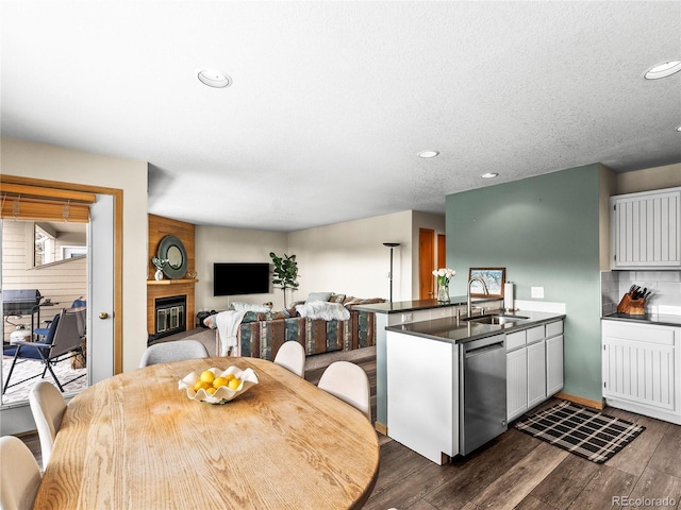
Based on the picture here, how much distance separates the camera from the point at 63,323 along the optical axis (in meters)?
2.82

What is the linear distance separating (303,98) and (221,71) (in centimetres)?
49

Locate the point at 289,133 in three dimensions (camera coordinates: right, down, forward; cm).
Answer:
(-39, -93, 256)

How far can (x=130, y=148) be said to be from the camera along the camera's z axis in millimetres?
2812

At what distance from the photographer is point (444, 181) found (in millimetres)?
3990

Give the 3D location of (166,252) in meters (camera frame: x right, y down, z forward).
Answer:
(-3.53, -0.05, 6.82)

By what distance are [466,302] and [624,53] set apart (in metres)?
2.39

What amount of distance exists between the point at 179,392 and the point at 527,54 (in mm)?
2360

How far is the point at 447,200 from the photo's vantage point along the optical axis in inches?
184

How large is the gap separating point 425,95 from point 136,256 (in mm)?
2813

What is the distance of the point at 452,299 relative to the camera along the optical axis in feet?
12.8

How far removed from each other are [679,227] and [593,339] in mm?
1251

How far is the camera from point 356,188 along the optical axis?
4406 mm

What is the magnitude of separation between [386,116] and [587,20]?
1.14 meters

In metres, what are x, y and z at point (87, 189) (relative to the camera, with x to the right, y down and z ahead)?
(-2.19, -0.57, 2.92)

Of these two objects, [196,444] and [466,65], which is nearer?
[196,444]

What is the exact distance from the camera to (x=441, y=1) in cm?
129

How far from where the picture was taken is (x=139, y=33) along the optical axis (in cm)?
146

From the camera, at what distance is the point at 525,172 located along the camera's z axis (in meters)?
3.61

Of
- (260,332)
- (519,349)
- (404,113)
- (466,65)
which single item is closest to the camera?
(466,65)

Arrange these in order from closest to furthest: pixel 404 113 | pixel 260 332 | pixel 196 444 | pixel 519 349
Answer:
1. pixel 196 444
2. pixel 404 113
3. pixel 519 349
4. pixel 260 332

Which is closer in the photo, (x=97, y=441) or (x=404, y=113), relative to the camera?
(x=97, y=441)

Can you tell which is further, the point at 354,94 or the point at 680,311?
the point at 680,311
